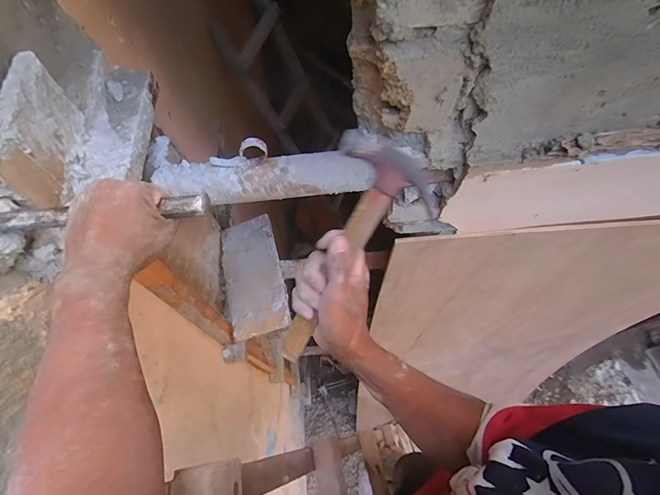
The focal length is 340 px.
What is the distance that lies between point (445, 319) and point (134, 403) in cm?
123.9

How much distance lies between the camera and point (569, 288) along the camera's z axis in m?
1.21

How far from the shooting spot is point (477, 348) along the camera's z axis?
1.65m

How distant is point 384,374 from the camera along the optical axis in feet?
1.28

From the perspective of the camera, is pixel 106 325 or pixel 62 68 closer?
pixel 106 325

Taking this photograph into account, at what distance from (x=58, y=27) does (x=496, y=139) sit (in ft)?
2.30

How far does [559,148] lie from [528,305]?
96.1cm

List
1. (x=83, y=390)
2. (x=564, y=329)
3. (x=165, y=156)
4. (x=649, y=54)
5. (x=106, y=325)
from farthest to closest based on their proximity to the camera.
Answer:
(x=564, y=329)
(x=165, y=156)
(x=649, y=54)
(x=106, y=325)
(x=83, y=390)

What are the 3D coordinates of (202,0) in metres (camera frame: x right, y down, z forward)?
(-0.468, -0.905, 1.261)

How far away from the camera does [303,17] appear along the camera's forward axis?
209.3cm

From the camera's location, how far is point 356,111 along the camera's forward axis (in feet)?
1.84

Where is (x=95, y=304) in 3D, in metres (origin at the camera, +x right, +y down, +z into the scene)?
(-0.191, 0.046, 0.280)

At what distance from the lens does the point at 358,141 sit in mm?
359

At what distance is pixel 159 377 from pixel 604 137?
0.84 m

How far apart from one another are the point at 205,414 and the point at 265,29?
5.090 feet

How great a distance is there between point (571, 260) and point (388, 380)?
88.7 cm

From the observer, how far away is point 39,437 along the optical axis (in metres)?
0.20

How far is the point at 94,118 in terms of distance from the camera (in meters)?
0.56

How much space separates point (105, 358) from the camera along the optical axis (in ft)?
0.82

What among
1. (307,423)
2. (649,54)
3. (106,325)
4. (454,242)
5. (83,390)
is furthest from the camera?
(307,423)

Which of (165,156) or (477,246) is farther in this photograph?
(477,246)

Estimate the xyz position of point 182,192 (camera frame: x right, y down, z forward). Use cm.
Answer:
(-25.2, -9.4, 58.7)

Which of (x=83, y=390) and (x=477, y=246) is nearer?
(x=83, y=390)
